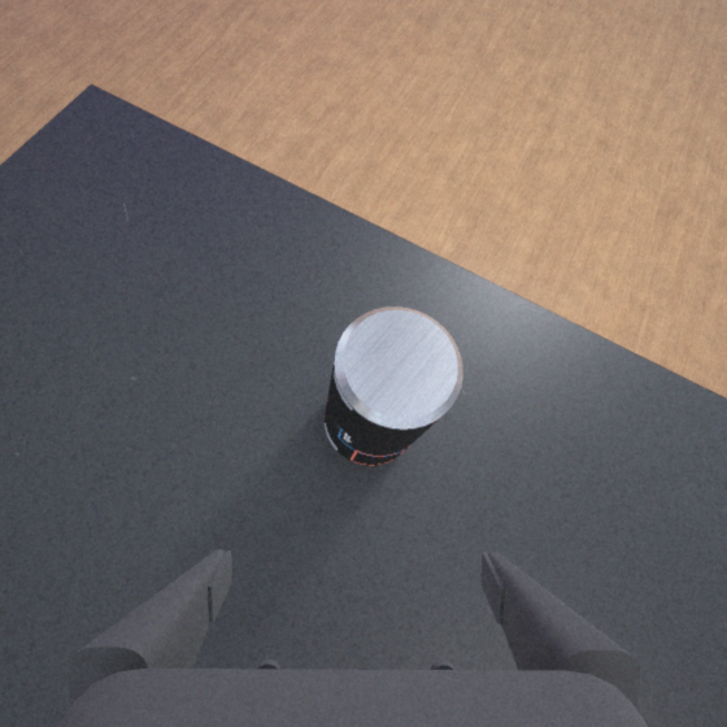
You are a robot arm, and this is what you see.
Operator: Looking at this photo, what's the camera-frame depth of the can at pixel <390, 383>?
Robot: 0.228 m
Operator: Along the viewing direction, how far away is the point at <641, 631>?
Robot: 0.317 m
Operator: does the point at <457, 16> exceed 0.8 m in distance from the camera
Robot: yes
